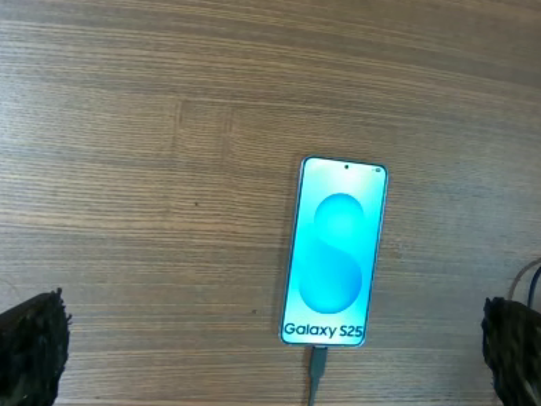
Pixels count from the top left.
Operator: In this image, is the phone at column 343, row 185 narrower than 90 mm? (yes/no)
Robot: yes
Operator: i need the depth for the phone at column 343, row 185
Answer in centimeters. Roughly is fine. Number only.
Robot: 34
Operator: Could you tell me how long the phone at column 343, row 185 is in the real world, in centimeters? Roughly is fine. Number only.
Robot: 14
